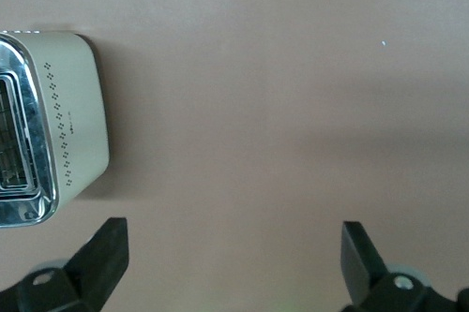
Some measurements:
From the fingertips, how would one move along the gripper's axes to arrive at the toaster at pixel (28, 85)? 26.7 centimetres left / 5.9 centimetres up / 27.7 centimetres forward
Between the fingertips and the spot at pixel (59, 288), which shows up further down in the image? the spot at pixel (59, 288)
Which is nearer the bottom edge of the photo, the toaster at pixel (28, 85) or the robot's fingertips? the robot's fingertips
